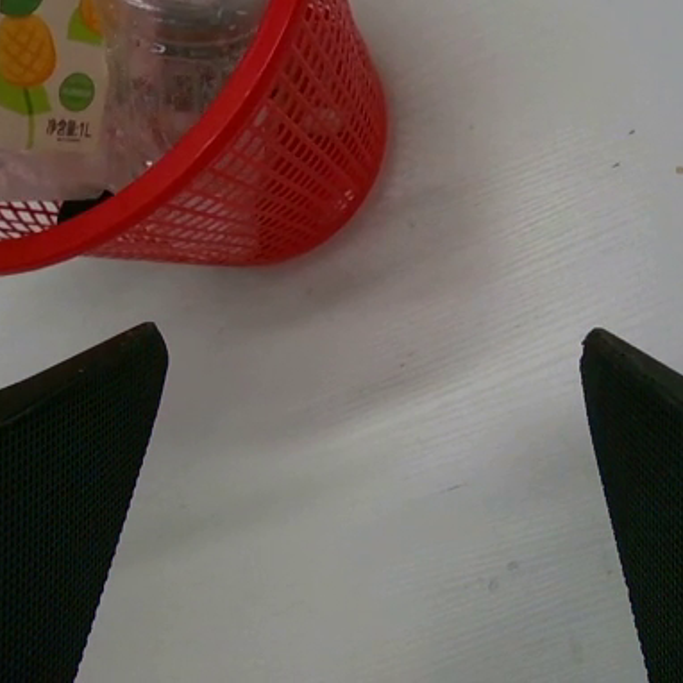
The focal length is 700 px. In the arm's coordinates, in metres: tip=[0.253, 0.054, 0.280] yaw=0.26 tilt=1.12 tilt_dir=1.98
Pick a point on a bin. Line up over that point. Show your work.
Bin: pixel (276, 165)
Where the gripper would land: (525, 386)
Offset right in the picture ≈ -0.087 m
Offset up in the picture ≈ 0.090 m
Picture right, in the arm's axes = (cos(yaw), sin(yaw)) = (cos(0.26), sin(0.26)) = (0.966, 0.257)
Picture up, in the arm's axes = (-sin(yaw), cos(yaw)) = (-0.257, 0.966)
Move = offset right × picture right + offset up × picture up = -0.087 × (0.966, 0.257) + 0.090 × (-0.257, 0.966) = (-0.107, 0.065) m
Goal = tip + move = (0.253, 0.054) + (-0.107, 0.065) = (0.146, 0.119) m
Distance to move = √((-0.107)² + 0.065²) = 0.125 m
Lined up before moving (within 0.02 m)? 0.125 ≥ 0.02, so no
